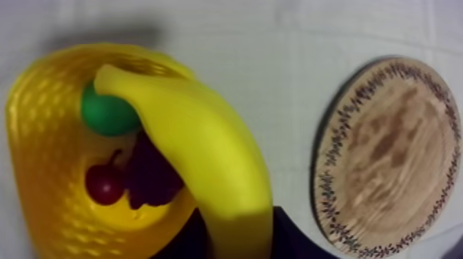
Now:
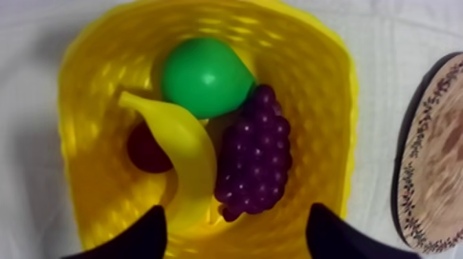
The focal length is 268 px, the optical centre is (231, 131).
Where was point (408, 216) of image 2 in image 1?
[332, 222]
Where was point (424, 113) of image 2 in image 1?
[340, 122]
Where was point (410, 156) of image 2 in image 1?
[325, 165]
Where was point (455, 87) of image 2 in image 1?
[382, 94]
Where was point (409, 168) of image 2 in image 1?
[326, 176]
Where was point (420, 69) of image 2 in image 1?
[336, 79]
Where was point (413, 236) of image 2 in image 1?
[342, 241]
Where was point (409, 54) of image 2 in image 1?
[322, 64]
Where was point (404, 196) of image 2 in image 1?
[324, 203]
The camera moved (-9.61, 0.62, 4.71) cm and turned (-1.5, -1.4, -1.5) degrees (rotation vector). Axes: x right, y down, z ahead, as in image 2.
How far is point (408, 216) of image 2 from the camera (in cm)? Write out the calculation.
Same point in image 1: (332, 222)
Lens distortion: too large to triangulate
Depth by eye: about 29.2 cm
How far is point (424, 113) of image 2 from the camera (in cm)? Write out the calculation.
Same point in image 1: (340, 122)
Lens distortion: too large to triangulate
Depth by eye: about 27.4 cm
